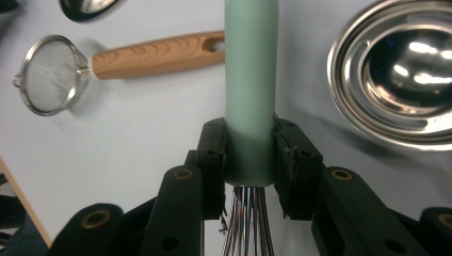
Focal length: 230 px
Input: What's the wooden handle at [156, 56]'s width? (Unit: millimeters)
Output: 22
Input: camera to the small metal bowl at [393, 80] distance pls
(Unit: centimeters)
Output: 10.4
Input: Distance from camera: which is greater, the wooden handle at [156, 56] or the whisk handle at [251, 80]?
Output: wooden handle
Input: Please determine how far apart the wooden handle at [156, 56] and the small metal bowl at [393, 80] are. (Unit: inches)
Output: 5.4
